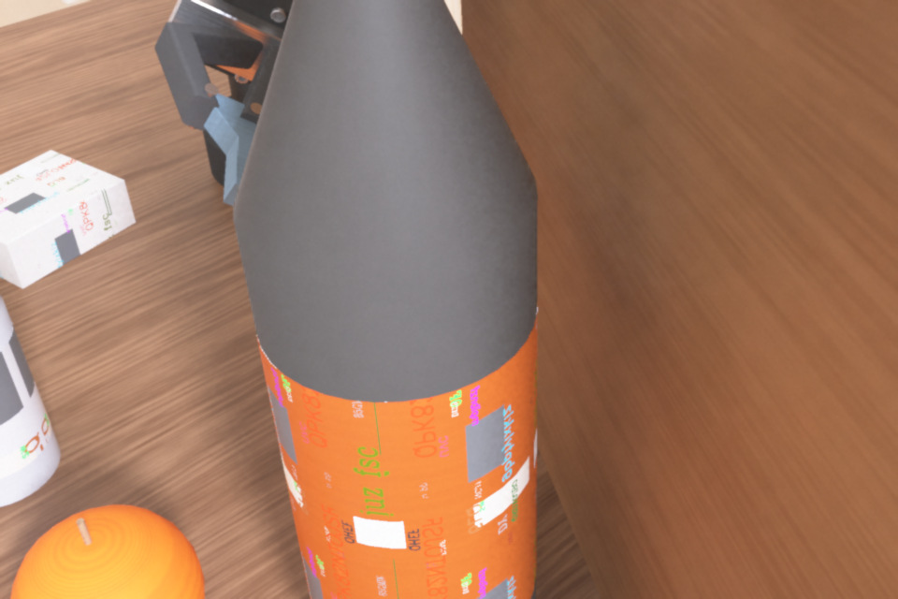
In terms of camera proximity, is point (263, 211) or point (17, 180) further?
point (17, 180)

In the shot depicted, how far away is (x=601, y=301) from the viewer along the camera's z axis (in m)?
0.317

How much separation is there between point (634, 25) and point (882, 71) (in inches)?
4.04

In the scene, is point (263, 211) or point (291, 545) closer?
point (263, 211)

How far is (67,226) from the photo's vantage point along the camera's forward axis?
568 mm

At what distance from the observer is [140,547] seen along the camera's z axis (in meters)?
0.340

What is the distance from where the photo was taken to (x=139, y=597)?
1.085 ft

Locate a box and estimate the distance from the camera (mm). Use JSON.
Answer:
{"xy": [56, 214], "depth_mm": 560}

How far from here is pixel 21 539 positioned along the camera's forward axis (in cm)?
41.7

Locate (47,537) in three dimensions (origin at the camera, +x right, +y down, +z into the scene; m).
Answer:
(-0.135, 0.080, 0.346)

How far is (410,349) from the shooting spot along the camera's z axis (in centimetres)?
24.1

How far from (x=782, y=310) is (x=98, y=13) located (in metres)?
0.811

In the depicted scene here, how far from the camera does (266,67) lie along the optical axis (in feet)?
1.102

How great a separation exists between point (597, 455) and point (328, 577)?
0.103m

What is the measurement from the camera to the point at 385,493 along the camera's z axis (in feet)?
0.883

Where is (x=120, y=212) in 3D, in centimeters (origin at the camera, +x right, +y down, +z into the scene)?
(-18.9, -5.0, 59.5)

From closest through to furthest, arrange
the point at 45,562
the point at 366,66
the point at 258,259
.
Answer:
the point at 366,66, the point at 258,259, the point at 45,562

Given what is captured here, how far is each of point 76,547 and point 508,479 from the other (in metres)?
0.151
